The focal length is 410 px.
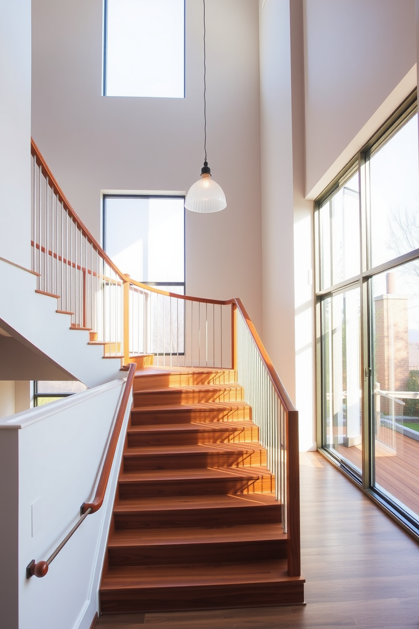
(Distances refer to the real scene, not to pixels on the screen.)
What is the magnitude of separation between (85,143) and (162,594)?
20.5 feet

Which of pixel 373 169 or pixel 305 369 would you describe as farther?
pixel 305 369

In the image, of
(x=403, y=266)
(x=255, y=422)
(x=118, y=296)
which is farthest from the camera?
(x=118, y=296)

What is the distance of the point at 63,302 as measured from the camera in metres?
5.40

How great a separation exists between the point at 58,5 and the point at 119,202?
10.9 feet

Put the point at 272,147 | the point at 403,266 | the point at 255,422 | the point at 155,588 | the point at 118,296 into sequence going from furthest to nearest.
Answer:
the point at 272,147 > the point at 118,296 > the point at 255,422 > the point at 403,266 > the point at 155,588

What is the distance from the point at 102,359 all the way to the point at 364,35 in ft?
12.5

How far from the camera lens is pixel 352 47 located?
12.1 ft

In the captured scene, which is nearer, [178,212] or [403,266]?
[403,266]

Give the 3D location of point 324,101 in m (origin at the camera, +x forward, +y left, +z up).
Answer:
(4.39, -1.24, 2.30)

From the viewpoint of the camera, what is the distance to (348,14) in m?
3.75

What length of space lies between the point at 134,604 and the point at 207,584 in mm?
437

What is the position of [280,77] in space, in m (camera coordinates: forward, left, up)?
(5.59, -0.97, 3.26)

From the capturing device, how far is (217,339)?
648 cm

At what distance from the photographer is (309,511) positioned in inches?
135

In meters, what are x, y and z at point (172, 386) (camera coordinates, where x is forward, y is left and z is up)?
(4.46, 0.41, -0.79)

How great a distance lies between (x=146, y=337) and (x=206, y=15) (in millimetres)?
5460

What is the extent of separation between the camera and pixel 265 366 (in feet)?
10.7

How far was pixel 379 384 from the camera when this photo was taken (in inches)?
141

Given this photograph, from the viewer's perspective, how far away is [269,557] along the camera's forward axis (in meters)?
2.67

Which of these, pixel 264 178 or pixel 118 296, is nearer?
pixel 118 296

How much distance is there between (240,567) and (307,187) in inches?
160

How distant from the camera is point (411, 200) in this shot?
10.1ft
